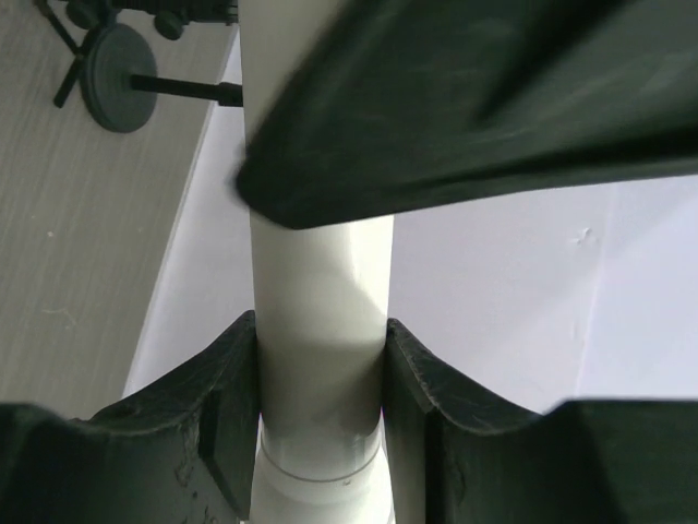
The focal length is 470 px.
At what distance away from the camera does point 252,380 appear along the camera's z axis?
0.114 m

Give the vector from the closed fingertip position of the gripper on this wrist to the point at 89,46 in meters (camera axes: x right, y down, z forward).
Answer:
(-0.245, -0.231, 0.303)

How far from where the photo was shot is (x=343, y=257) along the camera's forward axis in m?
0.099

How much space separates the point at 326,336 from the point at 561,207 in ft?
2.058

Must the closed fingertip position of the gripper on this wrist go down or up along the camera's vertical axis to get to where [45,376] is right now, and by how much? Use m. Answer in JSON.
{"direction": "down", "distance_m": 0.102}

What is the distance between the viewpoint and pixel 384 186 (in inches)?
2.78

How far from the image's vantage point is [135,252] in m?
0.601

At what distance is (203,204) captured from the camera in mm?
711

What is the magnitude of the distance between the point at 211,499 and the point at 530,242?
2.083 feet

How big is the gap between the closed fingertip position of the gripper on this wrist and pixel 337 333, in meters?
0.044

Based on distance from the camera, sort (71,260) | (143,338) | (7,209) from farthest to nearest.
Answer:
(143,338) → (71,260) → (7,209)

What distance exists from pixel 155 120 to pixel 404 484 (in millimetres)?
600

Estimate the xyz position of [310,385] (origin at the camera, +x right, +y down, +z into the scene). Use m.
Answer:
(-0.009, 0.029, 0.110)

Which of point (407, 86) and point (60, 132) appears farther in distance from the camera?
point (60, 132)

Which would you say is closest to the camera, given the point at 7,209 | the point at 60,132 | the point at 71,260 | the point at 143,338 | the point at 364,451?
the point at 364,451

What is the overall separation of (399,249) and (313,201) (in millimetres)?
600

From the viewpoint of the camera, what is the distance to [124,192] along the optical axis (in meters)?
0.558

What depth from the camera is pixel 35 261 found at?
17.66 inches

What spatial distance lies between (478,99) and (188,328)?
0.676 metres

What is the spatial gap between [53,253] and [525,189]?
1.689 feet

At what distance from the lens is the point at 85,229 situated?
0.506 meters

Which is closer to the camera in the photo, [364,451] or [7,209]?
[364,451]

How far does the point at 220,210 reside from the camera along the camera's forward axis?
70.6 centimetres

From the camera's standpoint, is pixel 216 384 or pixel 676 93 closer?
pixel 676 93

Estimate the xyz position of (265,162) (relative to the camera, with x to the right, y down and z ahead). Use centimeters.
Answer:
(-1.2, -1.4, 6.7)

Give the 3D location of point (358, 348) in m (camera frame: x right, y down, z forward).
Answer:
(0.002, 0.020, 0.110)

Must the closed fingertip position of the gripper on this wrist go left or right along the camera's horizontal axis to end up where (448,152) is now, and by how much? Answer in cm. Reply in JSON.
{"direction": "right", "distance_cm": 2.3}
